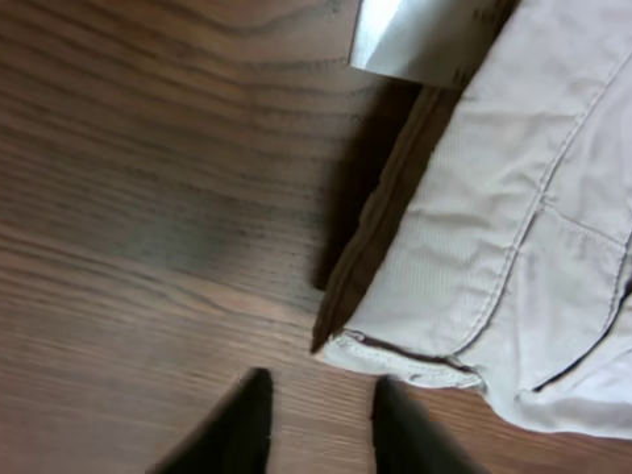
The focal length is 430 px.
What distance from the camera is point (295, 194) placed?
0.169 metres

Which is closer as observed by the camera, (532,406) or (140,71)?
(140,71)

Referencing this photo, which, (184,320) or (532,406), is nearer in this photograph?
(532,406)

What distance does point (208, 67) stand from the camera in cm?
14.5

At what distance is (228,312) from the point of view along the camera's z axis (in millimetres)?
195

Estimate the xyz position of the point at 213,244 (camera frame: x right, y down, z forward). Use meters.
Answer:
(-0.042, 0.003, 0.178)

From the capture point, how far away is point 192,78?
0.146 metres

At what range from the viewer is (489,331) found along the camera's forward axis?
13.9 centimetres

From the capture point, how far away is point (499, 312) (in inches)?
5.38

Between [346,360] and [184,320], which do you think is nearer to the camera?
[346,360]

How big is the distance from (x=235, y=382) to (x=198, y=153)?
11.9cm

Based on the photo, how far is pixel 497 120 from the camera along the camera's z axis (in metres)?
0.116

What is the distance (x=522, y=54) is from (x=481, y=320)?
0.260 ft

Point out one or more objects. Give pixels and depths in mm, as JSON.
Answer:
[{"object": "white label", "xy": [410, 32], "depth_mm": 143}]

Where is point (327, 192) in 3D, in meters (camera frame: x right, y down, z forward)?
(0.005, -0.017, 0.170)

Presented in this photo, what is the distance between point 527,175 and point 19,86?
0.165m

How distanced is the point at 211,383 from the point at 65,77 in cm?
15.0

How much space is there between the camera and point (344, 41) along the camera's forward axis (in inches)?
5.66
